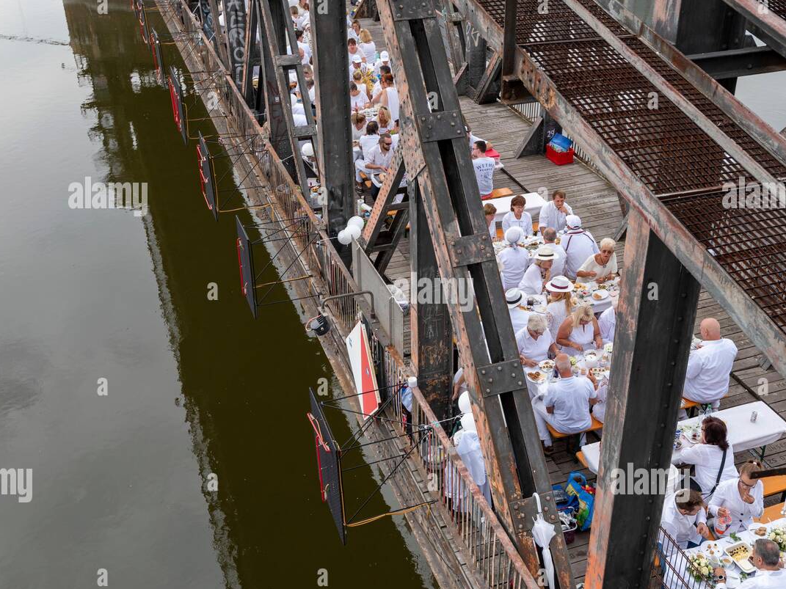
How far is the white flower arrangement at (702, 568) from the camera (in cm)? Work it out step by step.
Opposite edges: (700, 553), (700, 580)
Real span ≈ 18.9 cm
Apparent span = 580 − 553 = 27 px
Focal length ≈ 890 px
Distance = focal length × real span ÷ apparent span = 890 × 18.9 ÷ 27 = 623.0 cm
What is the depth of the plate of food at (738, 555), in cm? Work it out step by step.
Opposite edges: (734, 543), (754, 571)
Real span ≈ 24.9 cm
Apparent span = √((754 − 734)² + (571 − 543)²) = 34 px
Distance = focal length × real span ÷ apparent span = 890 × 24.9 ÷ 34 = 651.8 cm
